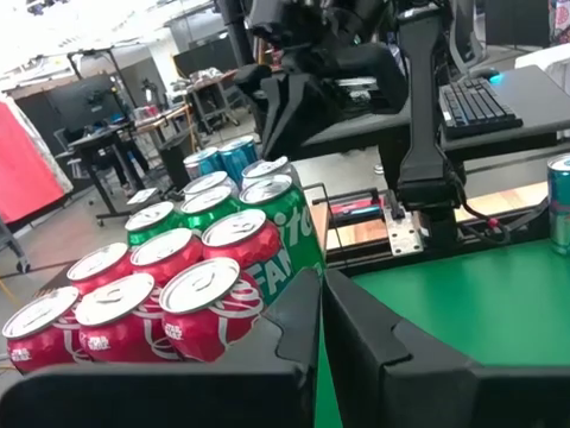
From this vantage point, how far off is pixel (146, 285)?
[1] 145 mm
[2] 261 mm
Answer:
[2]
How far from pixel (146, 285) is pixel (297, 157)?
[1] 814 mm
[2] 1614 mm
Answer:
[1]
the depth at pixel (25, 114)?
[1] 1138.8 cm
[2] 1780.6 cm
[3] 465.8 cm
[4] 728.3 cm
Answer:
[3]
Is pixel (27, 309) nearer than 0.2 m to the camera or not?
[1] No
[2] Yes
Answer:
[1]
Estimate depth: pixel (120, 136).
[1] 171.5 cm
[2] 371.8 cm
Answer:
[2]
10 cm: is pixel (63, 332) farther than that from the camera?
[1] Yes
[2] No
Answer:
[1]
